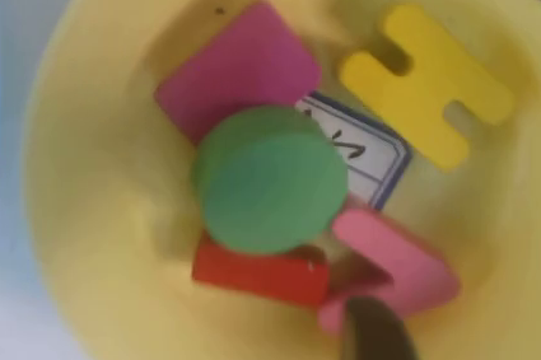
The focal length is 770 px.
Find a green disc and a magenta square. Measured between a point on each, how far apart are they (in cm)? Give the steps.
Green disc: at (271, 180), depth: about 16.3 cm
Magenta square: at (237, 65), depth: about 16.7 cm
Difference in the image plane: about 2.6 cm
Depth difference = 16.7 - 16.3 = 0.4 cm
Distance = sqrt(difference in the image plane^2 + depth difference^2) = sqrt(2.6^2 + 0.4^2) = 2.6 cm
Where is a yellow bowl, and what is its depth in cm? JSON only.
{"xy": [110, 312], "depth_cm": 16.7}
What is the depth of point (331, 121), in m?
0.18
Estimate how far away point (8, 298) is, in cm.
20.5
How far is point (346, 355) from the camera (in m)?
0.10
